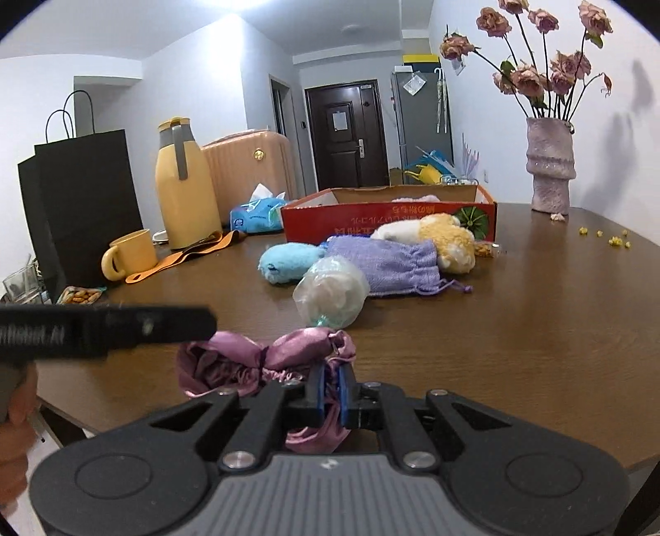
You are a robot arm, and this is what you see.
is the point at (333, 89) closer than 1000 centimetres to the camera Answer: yes
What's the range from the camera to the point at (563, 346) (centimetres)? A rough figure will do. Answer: 19 centimetres
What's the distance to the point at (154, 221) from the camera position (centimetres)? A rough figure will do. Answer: 320 centimetres
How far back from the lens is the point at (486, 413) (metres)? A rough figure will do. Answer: 0.07 metres
